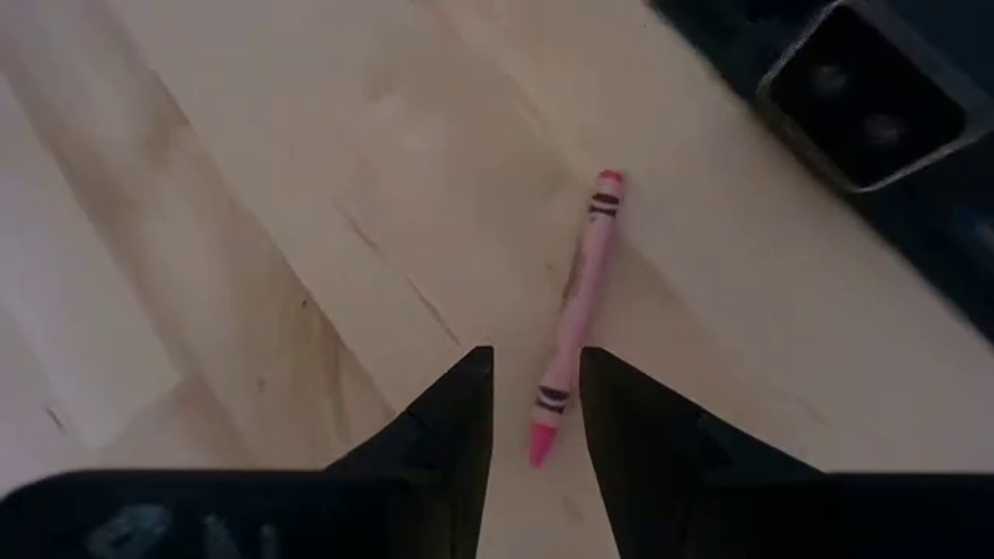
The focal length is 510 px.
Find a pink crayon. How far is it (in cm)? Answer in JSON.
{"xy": [556, 382], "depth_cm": 15.3}
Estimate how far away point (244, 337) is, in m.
0.169
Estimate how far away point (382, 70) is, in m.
0.177
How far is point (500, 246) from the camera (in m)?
0.163
